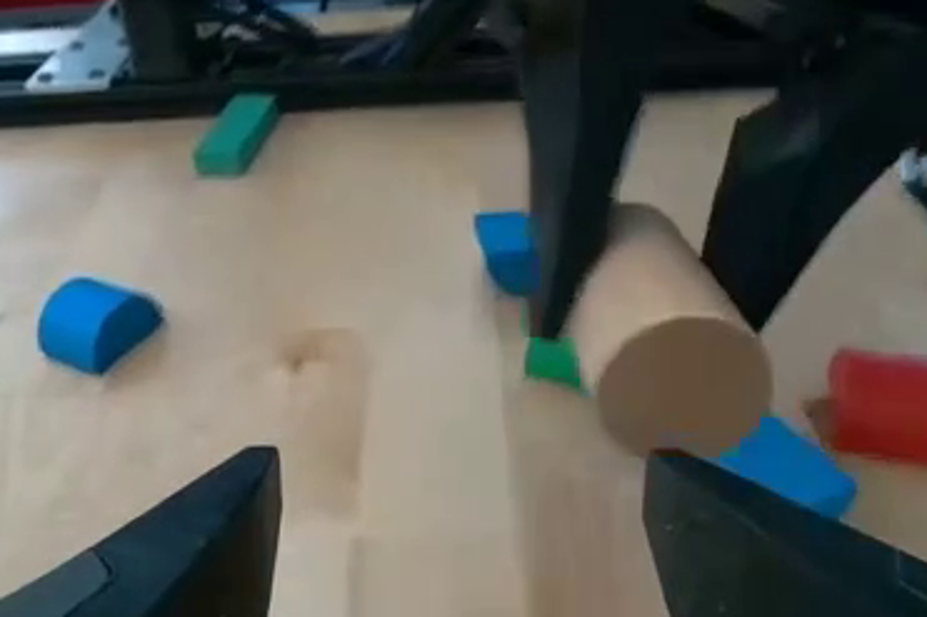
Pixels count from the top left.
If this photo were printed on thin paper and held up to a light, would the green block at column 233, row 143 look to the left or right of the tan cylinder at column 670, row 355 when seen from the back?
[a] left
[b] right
b
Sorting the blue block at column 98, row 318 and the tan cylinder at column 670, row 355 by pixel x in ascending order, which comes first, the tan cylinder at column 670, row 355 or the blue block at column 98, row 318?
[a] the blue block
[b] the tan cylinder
a
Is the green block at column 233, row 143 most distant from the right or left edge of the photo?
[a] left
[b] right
b
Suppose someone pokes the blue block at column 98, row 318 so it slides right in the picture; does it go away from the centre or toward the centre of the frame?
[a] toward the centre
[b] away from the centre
a
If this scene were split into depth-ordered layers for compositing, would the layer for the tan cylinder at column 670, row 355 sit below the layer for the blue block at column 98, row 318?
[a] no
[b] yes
a
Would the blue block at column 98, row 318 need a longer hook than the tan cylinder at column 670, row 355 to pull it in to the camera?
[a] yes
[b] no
a
